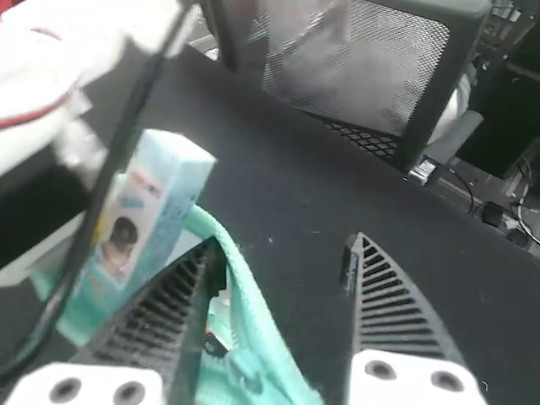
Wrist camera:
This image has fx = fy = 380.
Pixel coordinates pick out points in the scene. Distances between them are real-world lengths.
the spot at pixel x=207, y=85 distance from the spot at pixel x=378, y=358 = 481 mm
the spot at pixel x=378, y=358 vs the spot at pixel x=166, y=110 nearer camera = The spot at pixel x=378, y=358
range offset the spot at pixel x=207, y=85 behind the spot at pixel x=387, y=300 = 415 mm
the spot at pixel x=123, y=332 z-depth = 89 mm
